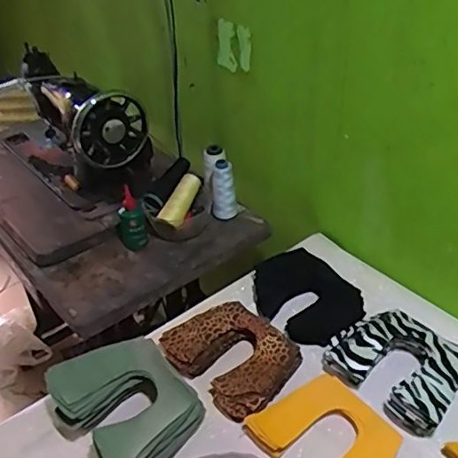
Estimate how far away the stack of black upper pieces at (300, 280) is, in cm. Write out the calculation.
Opposite edges: (262, 262), (345, 329)
Real span: about 15.9 cm
Apparent span = sqrt((345 - 262)^2 + (329 - 262)^2) = 107 px
Focal length: about 550 px
Depth = focal length * real span / apparent span = 550 * 15.9 / 107 = 81.7 cm
